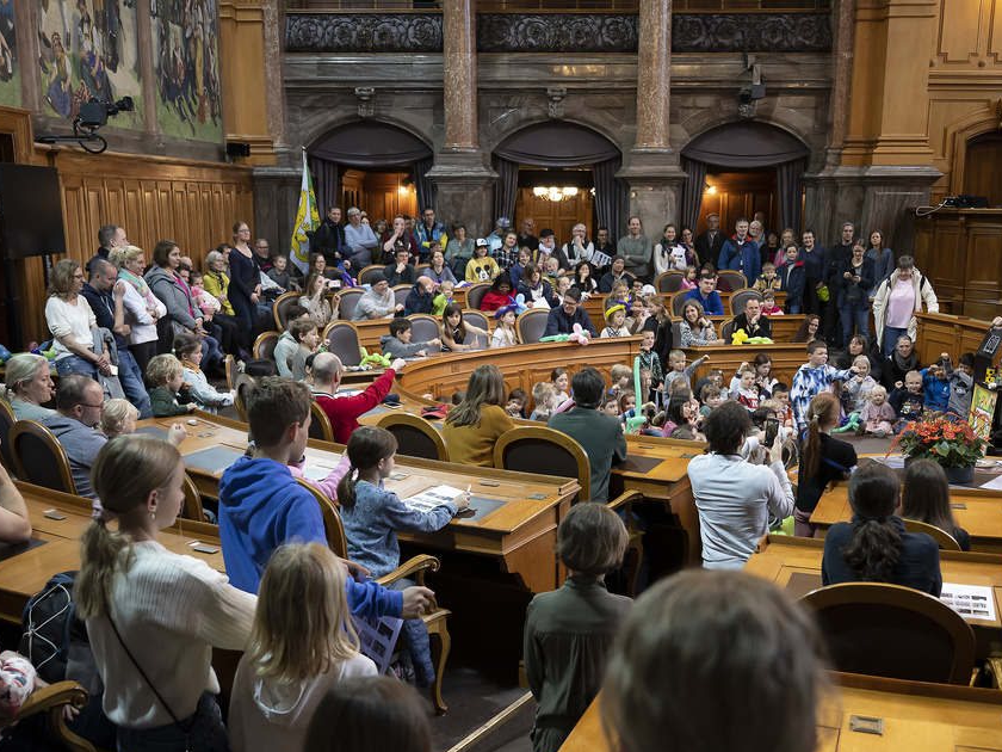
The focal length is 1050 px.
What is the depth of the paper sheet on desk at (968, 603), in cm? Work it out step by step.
Edges: (939, 598), (995, 605)
Actual span ≈ 18.6 cm
Apparent span = sqrt((995 - 939)^2 + (605 - 598)^2) = 56 px
Depth = focal length * actual span / apparent span = 1050 * 18.6 / 56 = 348.8 cm
